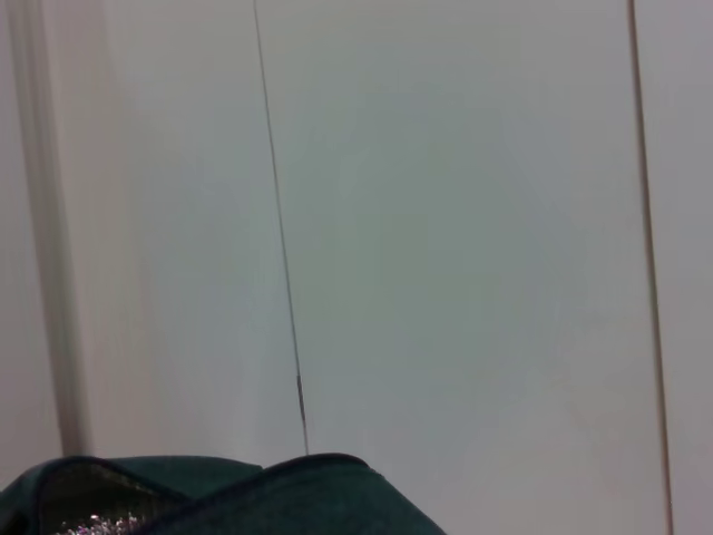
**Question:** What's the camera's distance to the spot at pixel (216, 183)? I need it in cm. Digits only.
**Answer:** 75.0

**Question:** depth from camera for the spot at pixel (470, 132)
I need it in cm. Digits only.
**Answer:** 45.2

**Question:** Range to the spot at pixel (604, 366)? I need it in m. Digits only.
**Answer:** 0.401

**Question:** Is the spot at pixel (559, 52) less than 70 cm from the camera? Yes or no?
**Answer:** yes

